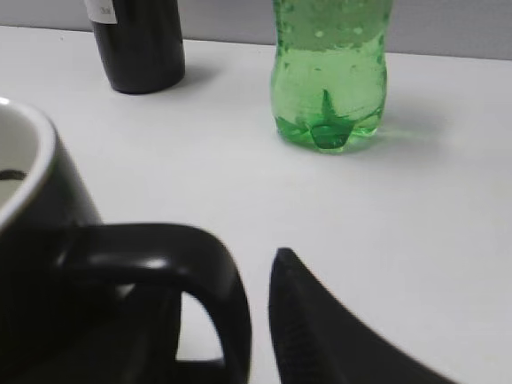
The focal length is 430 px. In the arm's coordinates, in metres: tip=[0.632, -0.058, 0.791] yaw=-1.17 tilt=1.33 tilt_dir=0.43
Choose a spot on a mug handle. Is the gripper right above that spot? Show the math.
Mug handle: at (172, 256)
Where the gripper would land: (238, 351)
Error right in the image ≈ -0.006 m
Error up in the image ≈ -0.020 m, ignoring height (the point only appears above the landing spot because of the viewpoint)
Image right, in the arm's axes = (cos(yaw), sin(yaw)) = (cos(-1.17), sin(-1.17)) = (0.390, -0.921)
Image up, in the arm's axes = (-sin(yaw), cos(yaw)) = (0.921, 0.390)
Move = error right * image right + error up * image up = -0.006 * (0.390, -0.921) + (-0.020) * (0.921, 0.390) = (-0.021, -0.002) m
Target = tip + move = (0.632, -0.058) + (-0.021, -0.002) = (0.611, -0.060) m
Distance to move = sqrt((-0.021)^2 + (-0.002)^2) = 0.021 m
Lined up (within 0.02 m)? 0.021 >= 0.02, so no
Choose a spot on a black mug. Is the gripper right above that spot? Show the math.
Black mug: at (54, 272)
Where the gripper would land: (238, 351)
Error right in the image ≈ -0.029 m
Error up in the image ≈ -0.022 m, ignoring height (the point only appears above the landing spot because of the viewpoint)
Image right, in the arm's axes = (cos(yaw), sin(yaw)) = (cos(-1.17), sin(-1.17)) = (0.390, -0.921)
Image up, in the arm's axes = (-sin(yaw), cos(yaw)) = (0.921, 0.390)
Move = error right * image right + error up * image up = -0.029 * (0.390, -0.921) + (-0.022) * (0.921, 0.390) = (-0.032, 0.018) m
Target = tip + move = (0.632, -0.058) + (-0.032, 0.018) = (0.600, -0.040) m
Distance to move = sqrt((-0.032)^2 + 0.018^2) = 0.037 m
Lined up (within 0.02 m)? 0.037 >= 0.02, so no
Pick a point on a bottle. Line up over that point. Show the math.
Bottle: at (329, 70)
Where the gripper would land: (238, 351)
Error right in the image ≈ 0.052 m
Error up in the image ≈ 0.114 m
Image right, in the arm's axes = (cos(yaw), sin(yaw)) = (cos(-1.17), sin(-1.17)) = (0.390, -0.921)
Image up, in the arm's axes = (-sin(yaw), cos(yaw)) = (0.921, 0.390)
Move = error right * image right + error up * image up = 0.052 * (0.390, -0.921) + 0.114 * (0.921, 0.390) = (0.125, -0.003) m
Target = tip + move = (0.632, -0.058) + (0.125, -0.003) = (0.757, -0.061) m
Distance to move = sqrt(0.125^2 + (-0.003)^2) = 0.125 m
Lined up before moving (within 0.02 m)? 0.125 >= 0.02, so no
